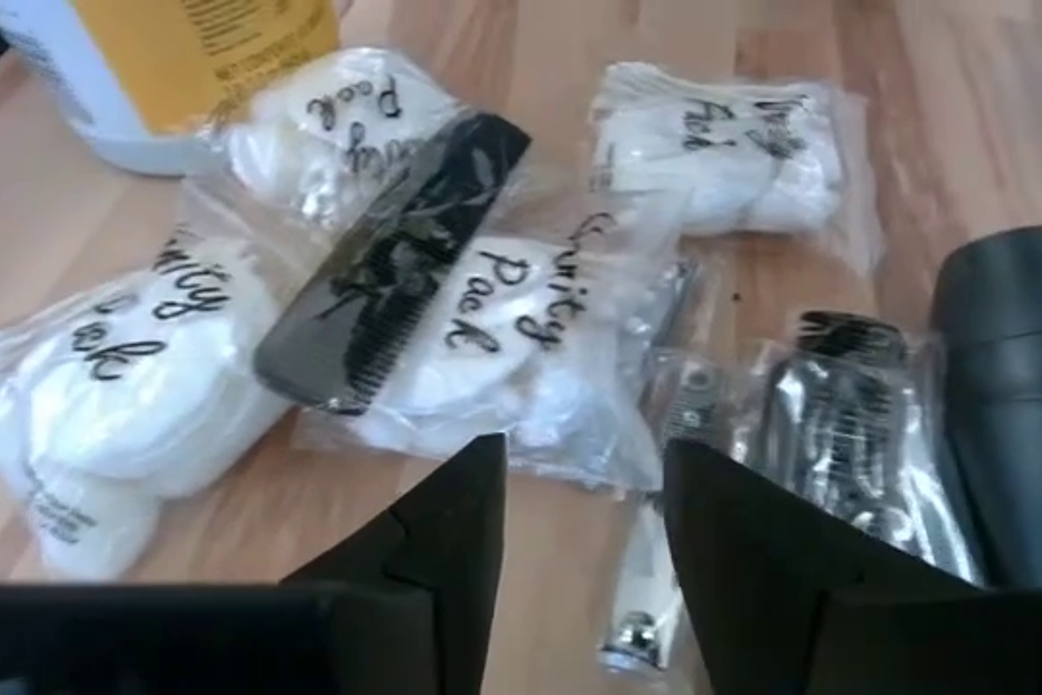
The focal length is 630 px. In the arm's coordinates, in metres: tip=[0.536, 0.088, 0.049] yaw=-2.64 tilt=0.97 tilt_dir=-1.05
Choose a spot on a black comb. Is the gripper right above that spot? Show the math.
Black comb: pixel (334, 344)
Where the gripper would land: (572, 553)
Gap right in the picture ≈ -0.057 m
Gap up in the picture ≈ 0.039 m
Picture right, in the arm's axes = (cos(yaw), sin(yaw)) = (cos(-2.64), sin(-2.64)) = (-0.877, -0.481)
Picture up, in the arm's axes = (-sin(yaw), cos(yaw)) = (0.481, -0.877)
Move = gap right × picture right + gap up × picture up = -0.057 × (-0.877, -0.481) + 0.039 × (0.481, -0.877) = (0.069, -0.007) m
Target = tip + move = (0.536, 0.088) + (0.069, -0.007) = (0.605, 0.081) m
Length of the move = √(0.069² + (-0.007)²) = 0.069 m
Lined up (within 0.02 m)? 0.069 ≥ 0.02, so no
